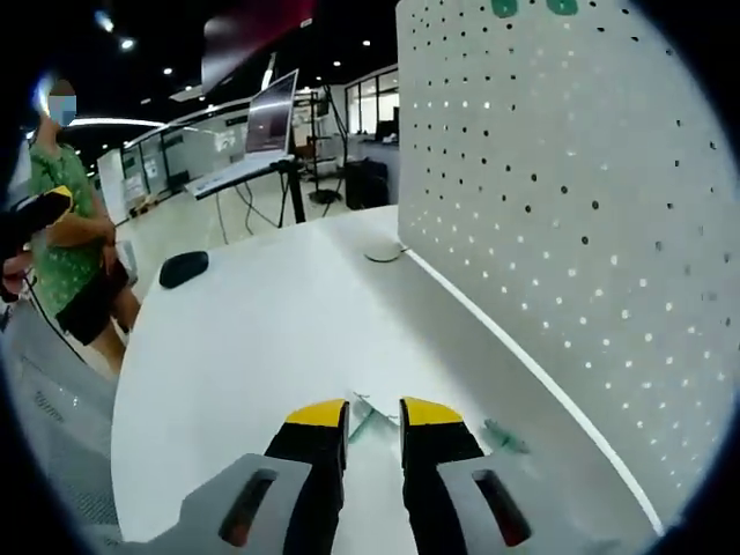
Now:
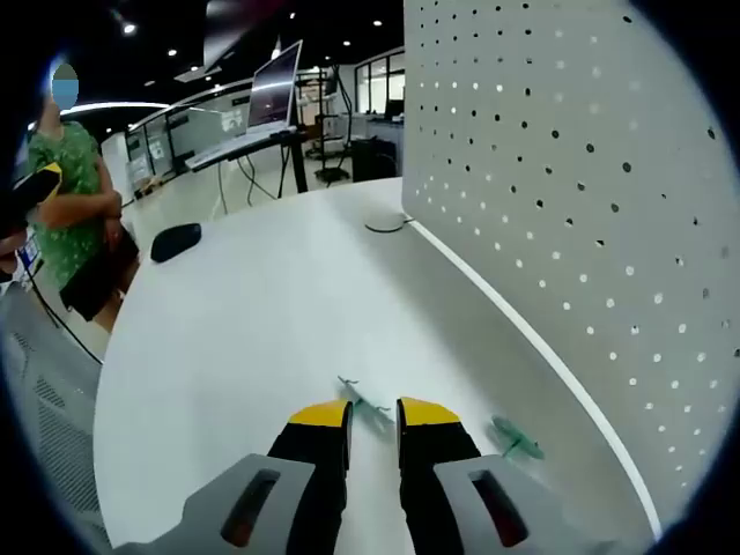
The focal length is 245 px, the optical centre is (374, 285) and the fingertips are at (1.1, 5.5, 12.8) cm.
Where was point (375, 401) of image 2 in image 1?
[385, 411]
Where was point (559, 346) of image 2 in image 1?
[543, 361]
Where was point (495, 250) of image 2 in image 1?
[483, 278]
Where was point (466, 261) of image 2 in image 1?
[459, 288]
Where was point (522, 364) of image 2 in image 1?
[510, 378]
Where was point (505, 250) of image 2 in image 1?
[492, 277]
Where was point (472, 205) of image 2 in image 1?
[462, 237]
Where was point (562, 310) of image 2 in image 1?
[542, 328]
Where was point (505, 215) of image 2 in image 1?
[491, 248]
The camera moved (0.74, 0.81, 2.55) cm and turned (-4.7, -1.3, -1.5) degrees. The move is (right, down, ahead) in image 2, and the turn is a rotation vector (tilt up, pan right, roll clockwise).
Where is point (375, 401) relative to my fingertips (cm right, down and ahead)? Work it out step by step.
Same point in image 1: (385, 411)
Lens distortion: too large to triangulate
Estimated depth ≈ 14.1 cm
Right of the camera ≈ 0.1 cm
Down from the camera ≈ 7.3 cm
Offset = (right, down, depth) - fingertips = (0.1, 7.3, 14.1) - (1.1, 5.5, 12.8) = (-1.0, 1.8, 1.3) cm
Between the fingers? maybe
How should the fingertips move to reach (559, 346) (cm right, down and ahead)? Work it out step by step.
Same point in image 1: (543, 361)
Lens distortion: too large to triangulate
Estimated depth ≈ 14.3 cm
Right of the camera ≈ 14.1 cm
Down from the camera ≈ 4.6 cm
Offset = (right, down, depth) - fingertips = (14.1, 4.6, 14.3) - (1.1, 5.5, 12.8) = (13.0, -0.9, 1.5) cm
Between the fingers? no
